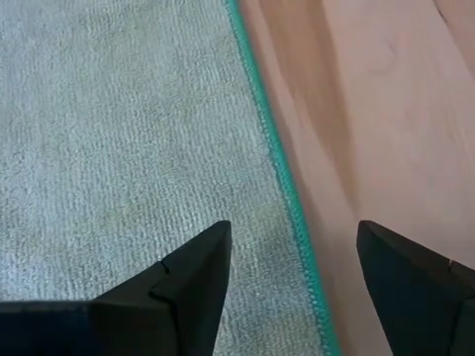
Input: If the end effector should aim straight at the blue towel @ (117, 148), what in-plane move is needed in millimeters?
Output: left by 76mm, up by 22mm
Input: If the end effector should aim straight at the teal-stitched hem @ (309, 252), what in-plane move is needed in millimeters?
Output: right by 5mm, down by 13mm
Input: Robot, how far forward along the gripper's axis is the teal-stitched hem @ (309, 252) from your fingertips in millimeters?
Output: roughly 10mm
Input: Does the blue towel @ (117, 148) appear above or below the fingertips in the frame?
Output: above
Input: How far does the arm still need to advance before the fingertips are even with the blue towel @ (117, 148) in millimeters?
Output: roughly 37mm
